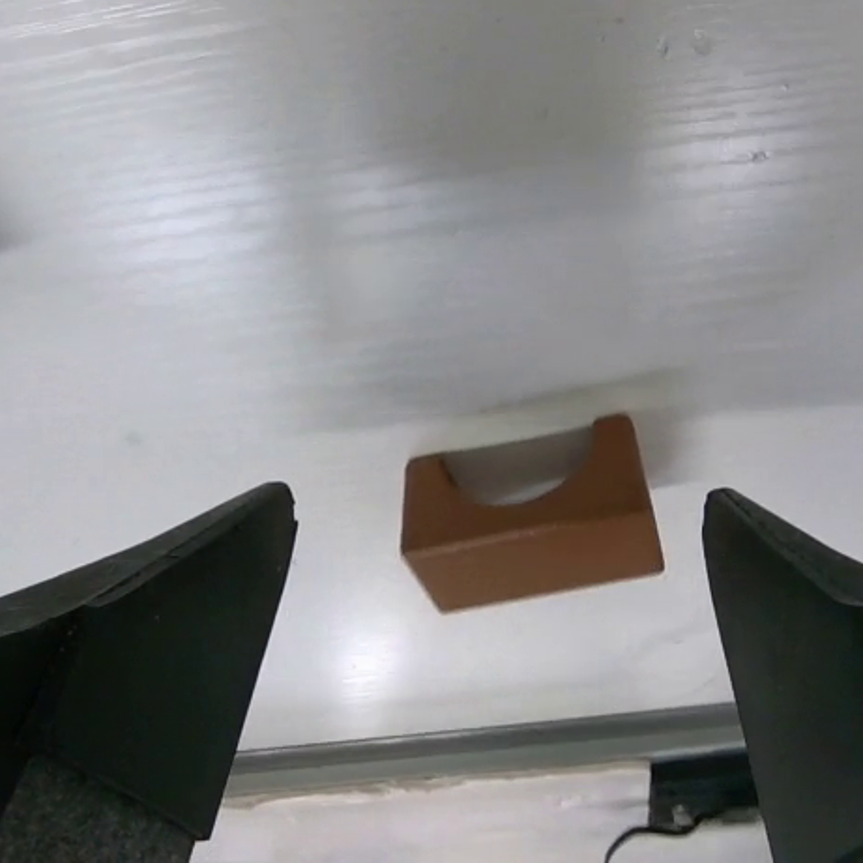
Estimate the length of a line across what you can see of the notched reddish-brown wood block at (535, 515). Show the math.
True size ≈ 5.9 cm
Edges: (400, 545), (647, 492)
Size in the image = √((647 − 400)² + (545 − 492)²) = 253 px
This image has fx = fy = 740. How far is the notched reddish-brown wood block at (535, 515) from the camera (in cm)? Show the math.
Distance = focal length × true size ÷ size in the image = 740 × 5.9 ÷ 253 = 17.3 cm
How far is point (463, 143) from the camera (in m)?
0.131
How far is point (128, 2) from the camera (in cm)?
11.2
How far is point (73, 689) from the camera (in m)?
0.079
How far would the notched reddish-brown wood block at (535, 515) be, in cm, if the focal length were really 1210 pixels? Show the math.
Distance = focal length × true size ÷ size in the image = 1210 × 5.9 ÷ 253 = 28.2 cm
